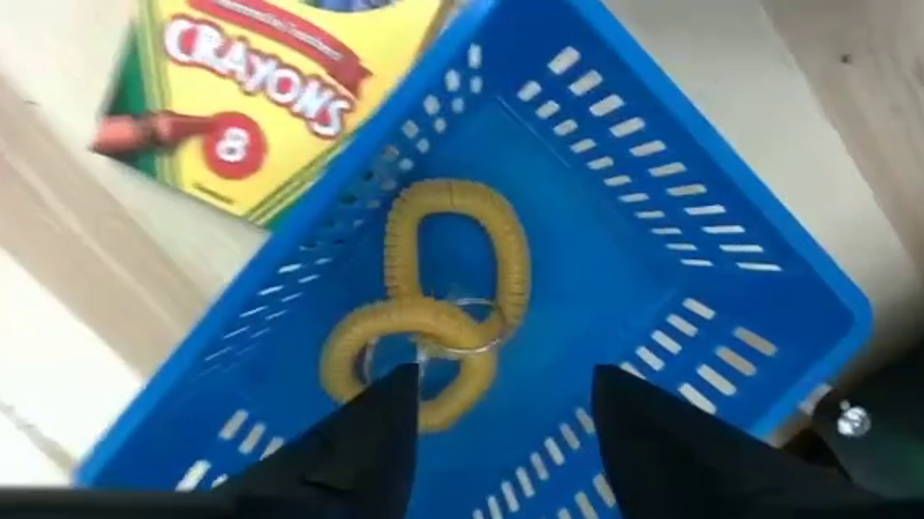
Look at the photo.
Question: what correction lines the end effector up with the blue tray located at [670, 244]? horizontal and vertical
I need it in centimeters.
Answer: right 5.3 centimeters, up 1.5 centimeters

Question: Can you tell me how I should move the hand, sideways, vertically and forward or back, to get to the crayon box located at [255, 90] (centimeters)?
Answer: left 6.5 centimeters, up 5.8 centimeters, forward 5.6 centimeters

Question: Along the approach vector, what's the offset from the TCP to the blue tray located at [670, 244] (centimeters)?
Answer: ~5.7 centimeters

